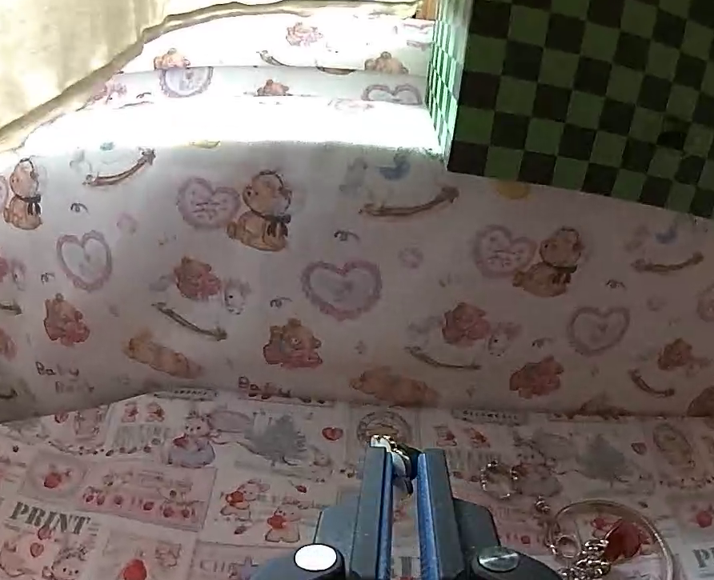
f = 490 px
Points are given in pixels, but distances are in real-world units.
How far is it from the point at 302,159 over to the point at 131,224?
Answer:
It comes to 0.085 metres.
How far is it from the point at 79,241 over to the point at 411,108?
Answer:
It comes to 0.187 metres.
How far is it from the point at 503,206 over to the point at 506,408?
Answer:
It comes to 0.120 metres.
From where this photo was taken, how far away is the point at 79,241?
Answer:
That's 0.216 metres.
How far does the point at 157,368 lie from the point of view of this shot?
Answer:
Depth: 0.257 metres.
which is nearer, the point at 411,108 or the point at 302,159
Answer:
Should be the point at 302,159.
From where the camera stands, is the point at 506,408 or the point at 131,224 closer?
Answer:
The nearer one is the point at 131,224.
Are the camera and the point at 503,206 more than 0.1 metres apart?
Answer:
Yes.
